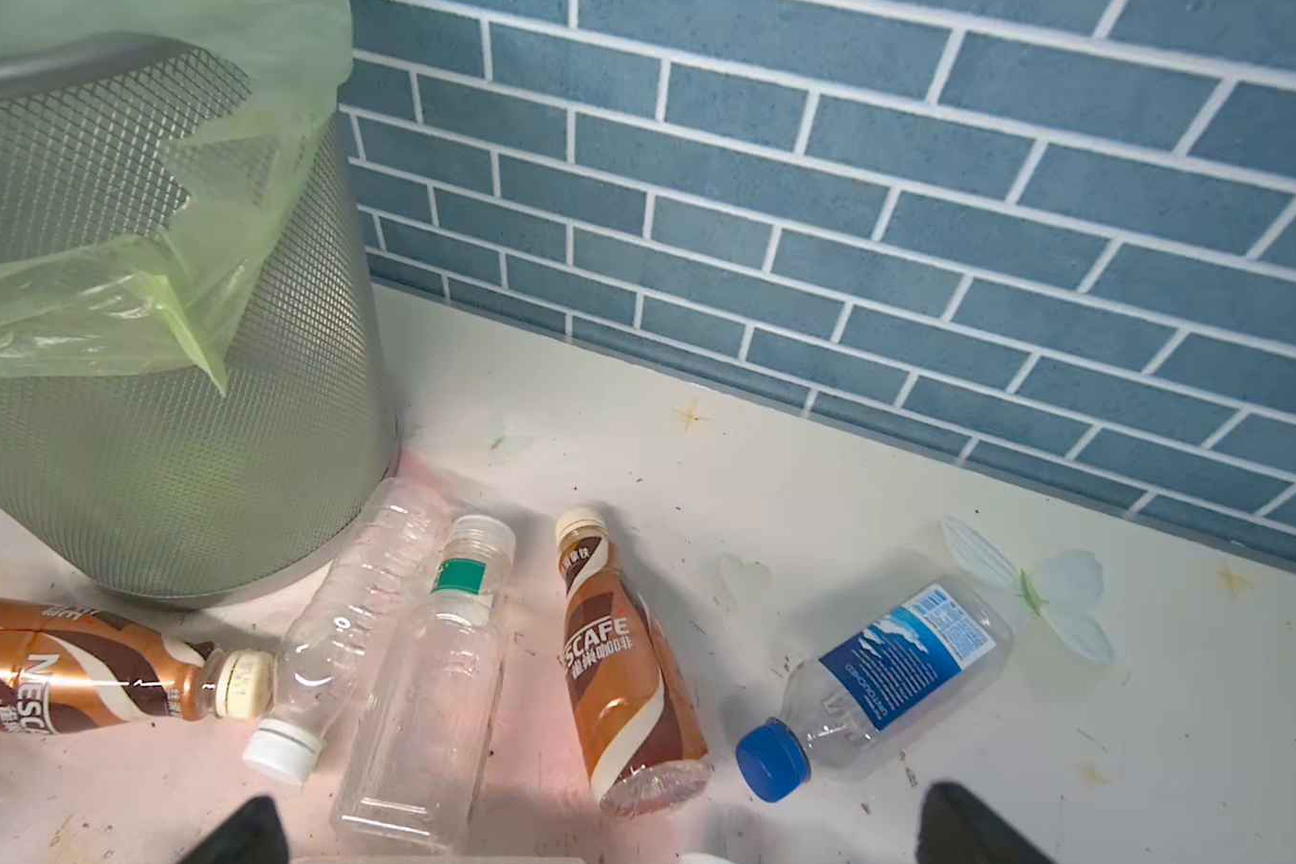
Does the brown bottle at (632,707) have a width larger than 9 centimeters? Answer: No.
Can u tell how long the brown bottle at (632,707) is Answer: 16.4 centimeters.
Distance of the brown bottle at (632,707) from the lens? Answer: 30.2 centimeters.
